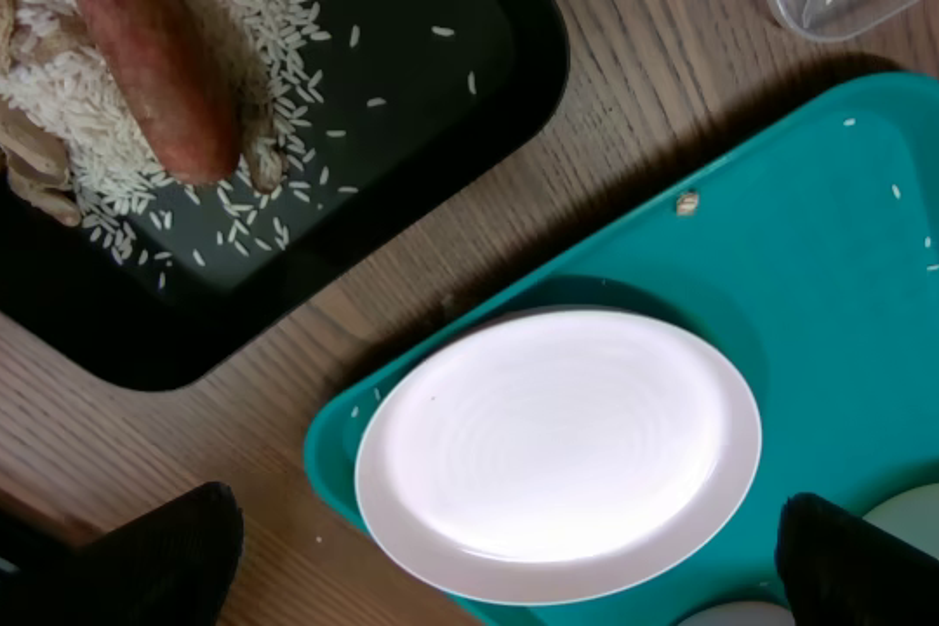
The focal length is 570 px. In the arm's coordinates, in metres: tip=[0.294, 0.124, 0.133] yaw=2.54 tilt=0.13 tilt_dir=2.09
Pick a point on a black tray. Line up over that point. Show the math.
Black tray: at (145, 336)
Spot straight below the gripper: (467, 222)
Gap right in the image ≈ -0.120 m
Gap up in the image ≈ -0.033 m
Image right, in the arm's axes = (cos(yaw), sin(yaw)) = (cos(2.54), sin(2.54)) = (-0.824, 0.566)
Image up, in the arm's axes = (-sin(yaw), cos(yaw)) = (-0.566, -0.824)
Move = gap right × image right + gap up × image up = -0.120 × (-0.824, 0.566) + (-0.033) × (-0.566, -0.824) = (0.118, -0.041) m
New position = tip + move = (0.294, 0.124) + (0.118, -0.041) = (0.412, 0.083) m
Distance to move = √(0.118² + (-0.041)²) = 0.125 m
Lined up to begin with (within 0.02 m)? 0.125 ≥ 0.02, so no
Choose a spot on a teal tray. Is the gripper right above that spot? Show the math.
Teal tray: at (790, 272)
Spot straight below the gripper: (467, 222)
Gap right in the image ≈ 0.137 m
Gap up in the image ≈ -0.024 m
Image right, in the arm's axes = (cos(yaw), sin(yaw)) = (cos(2.54), sin(2.54)) = (-0.824, 0.566)
Image up, in the arm's axes = (-sin(yaw), cos(yaw)) = (-0.566, -0.824)
Move = gap right × image right + gap up × image up = 0.137 × (-0.824, 0.566) + (-0.024) × (-0.566, -0.824) = (-0.099, 0.097) m
New position = tip + move = (0.294, 0.124) + (-0.099, 0.097) = (0.195, 0.221) m
Distance to move = √((-0.099)² + 0.097²) = 0.139 m
Lined up (within 0.02 m)? 0.139 ≥ 0.02, so no
